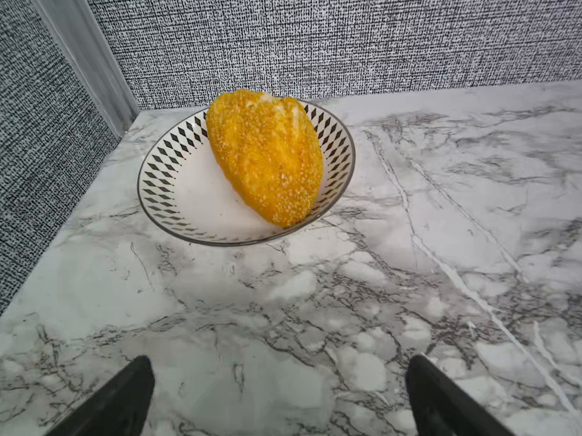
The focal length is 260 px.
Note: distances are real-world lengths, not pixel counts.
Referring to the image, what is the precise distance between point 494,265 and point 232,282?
197 millimetres

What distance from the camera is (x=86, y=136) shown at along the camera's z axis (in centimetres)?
34.3

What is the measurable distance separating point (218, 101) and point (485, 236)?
0.822 ft

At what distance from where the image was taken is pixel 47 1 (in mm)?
304

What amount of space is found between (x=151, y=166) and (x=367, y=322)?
22.5 centimetres

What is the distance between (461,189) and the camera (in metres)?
0.251

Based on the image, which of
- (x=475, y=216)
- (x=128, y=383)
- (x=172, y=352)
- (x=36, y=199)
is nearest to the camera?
(x=128, y=383)

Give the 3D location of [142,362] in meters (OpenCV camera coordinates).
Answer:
(-0.053, 0.048, 0.089)

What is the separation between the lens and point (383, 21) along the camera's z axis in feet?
1.151

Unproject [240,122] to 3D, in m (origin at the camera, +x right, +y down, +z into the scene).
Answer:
(-0.043, -0.075, 0.216)

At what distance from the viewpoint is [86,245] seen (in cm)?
22.9

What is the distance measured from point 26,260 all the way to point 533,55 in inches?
26.52

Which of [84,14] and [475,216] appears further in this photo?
[84,14]

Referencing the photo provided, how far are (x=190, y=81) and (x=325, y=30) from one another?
206mm

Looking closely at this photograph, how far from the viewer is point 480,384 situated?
0.519ft

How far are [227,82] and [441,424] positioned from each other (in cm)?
42.5

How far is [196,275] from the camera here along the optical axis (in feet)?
0.675

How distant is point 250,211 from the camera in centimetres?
24.0

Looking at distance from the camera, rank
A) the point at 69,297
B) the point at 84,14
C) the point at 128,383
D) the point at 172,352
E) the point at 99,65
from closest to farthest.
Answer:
the point at 128,383, the point at 172,352, the point at 69,297, the point at 84,14, the point at 99,65

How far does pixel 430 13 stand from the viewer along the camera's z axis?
348mm

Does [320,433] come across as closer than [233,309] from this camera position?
Yes

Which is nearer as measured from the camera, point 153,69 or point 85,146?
point 85,146

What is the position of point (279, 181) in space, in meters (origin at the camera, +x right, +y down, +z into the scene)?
(-0.010, -0.027, 0.202)
